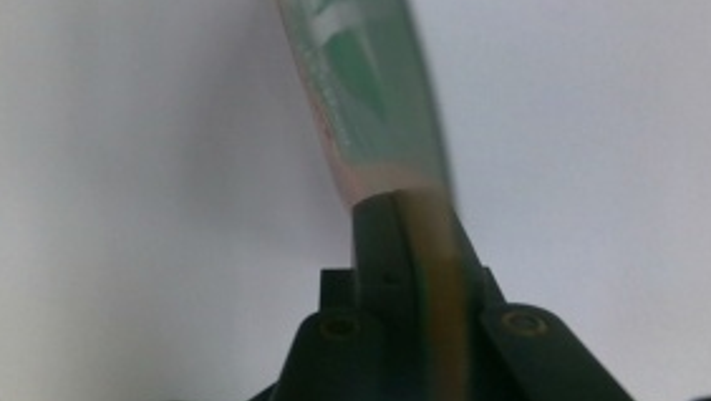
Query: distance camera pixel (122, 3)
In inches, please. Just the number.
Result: 9.2
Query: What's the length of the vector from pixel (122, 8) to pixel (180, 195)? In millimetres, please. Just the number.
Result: 84
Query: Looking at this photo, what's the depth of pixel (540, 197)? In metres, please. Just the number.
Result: 0.257
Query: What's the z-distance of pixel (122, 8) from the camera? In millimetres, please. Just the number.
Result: 235
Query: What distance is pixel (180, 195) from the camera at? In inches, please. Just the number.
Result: 9.5
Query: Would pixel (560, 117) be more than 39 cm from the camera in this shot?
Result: no
